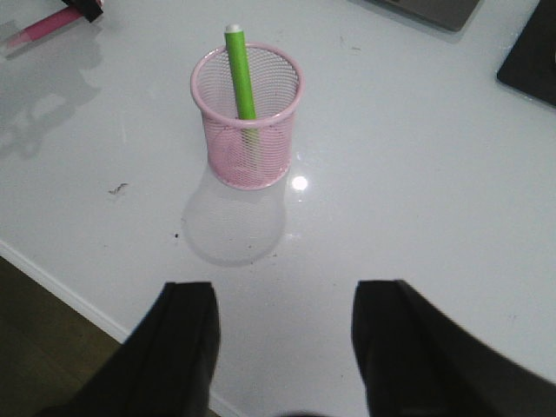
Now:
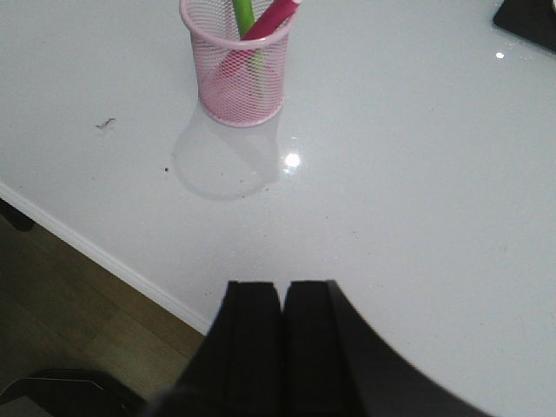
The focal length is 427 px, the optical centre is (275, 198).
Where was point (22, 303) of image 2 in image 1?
[31, 338]
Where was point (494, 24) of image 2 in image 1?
[499, 81]
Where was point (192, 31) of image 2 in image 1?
[202, 110]
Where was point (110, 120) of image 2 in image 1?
[123, 185]
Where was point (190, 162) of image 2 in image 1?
[199, 227]
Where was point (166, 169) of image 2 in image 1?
[176, 235]
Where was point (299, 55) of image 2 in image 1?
[305, 115]
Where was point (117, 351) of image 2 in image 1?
hidden
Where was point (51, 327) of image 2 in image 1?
[59, 363]
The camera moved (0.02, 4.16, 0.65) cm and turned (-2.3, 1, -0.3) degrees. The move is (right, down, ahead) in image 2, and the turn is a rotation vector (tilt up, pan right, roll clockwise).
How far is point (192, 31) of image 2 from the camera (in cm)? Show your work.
Same point in image 1: (202, 110)
Lens distortion: small
With the camera's turn undone = (202, 110) rotated by (2.3, -1, 0.3) degrees = (194, 91)
Disparity in y = 91 − 31 = 60 px
Pixels from centre = 91 − 198 = -107 px
Depth = (focal length × move down − pixels from centre × move ahead) ÷ disparity = (427 × 4.16 − (-107) × 0.65) ÷ 60 = (1776.32 − (-69.55)) ÷ 60 = 1845.87 ÷ 60 = 30.8 cm
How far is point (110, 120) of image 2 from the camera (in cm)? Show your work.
Same point in image 1: (123, 185)
Lens distortion: small
With the camera's turn undone = (123, 185) rotated by (2.3, -1, 0.3) degrees = (114, 167)
Disparity in y = 167 − 120 = 47 px
Pixels from centre = 167 − 198 = -31 px
Depth = (focal length × move down − pixels from centre × move ahead) ÷ disparity = (427 × 4.16 − (-31) × 0.65) ÷ 47 = (1776.32 − (-20.15)) ÷ 47 = 1796.47 ÷ 47 = 38.2 cm
